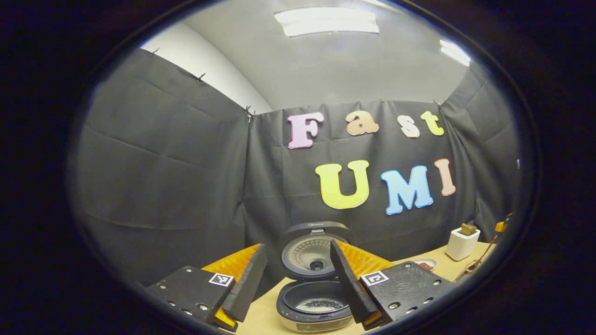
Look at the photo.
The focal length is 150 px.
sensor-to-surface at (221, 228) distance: 79.1 cm
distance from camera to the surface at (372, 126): 101.1 cm
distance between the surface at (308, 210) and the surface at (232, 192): 54.6 cm
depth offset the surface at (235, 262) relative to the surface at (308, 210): -81.7 cm
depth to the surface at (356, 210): 84.7 cm
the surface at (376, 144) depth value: 96.3 cm
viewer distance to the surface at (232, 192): 97.7 cm
